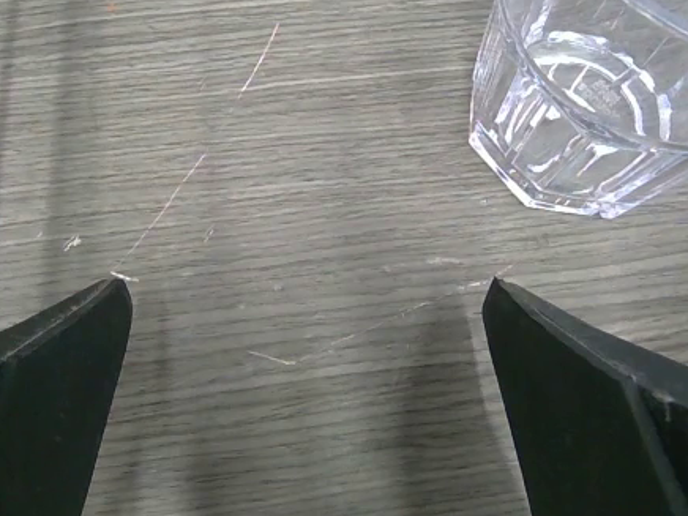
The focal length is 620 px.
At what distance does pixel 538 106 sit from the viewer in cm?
14.5

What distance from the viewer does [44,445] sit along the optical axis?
0.10 meters

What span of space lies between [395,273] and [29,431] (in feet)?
0.34

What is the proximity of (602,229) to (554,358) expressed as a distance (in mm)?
85

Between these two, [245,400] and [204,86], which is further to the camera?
[204,86]

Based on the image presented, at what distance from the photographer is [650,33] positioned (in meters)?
0.10

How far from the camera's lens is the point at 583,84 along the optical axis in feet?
0.42

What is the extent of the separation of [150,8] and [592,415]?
0.580ft

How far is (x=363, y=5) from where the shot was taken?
0.663 feet

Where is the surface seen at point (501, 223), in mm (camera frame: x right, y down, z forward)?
(45, -10, 182)

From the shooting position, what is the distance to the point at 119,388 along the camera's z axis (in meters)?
0.16

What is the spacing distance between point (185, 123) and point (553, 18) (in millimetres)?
110

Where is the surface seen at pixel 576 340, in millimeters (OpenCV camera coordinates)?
(39, 14, 106)

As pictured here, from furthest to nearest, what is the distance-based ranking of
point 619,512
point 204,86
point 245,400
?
point 204,86 > point 245,400 > point 619,512

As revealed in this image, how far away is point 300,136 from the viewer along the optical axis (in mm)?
186

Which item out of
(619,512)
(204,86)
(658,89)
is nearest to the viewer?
(619,512)

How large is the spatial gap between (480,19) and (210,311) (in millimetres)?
129

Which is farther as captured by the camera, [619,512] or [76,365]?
[76,365]

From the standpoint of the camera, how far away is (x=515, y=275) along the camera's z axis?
178mm

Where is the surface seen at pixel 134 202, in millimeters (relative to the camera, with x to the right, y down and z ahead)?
(-61, -16, 176)

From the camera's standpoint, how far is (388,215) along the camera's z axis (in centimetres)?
18.1

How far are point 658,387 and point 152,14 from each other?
0.18 metres

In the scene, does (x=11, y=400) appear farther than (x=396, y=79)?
No
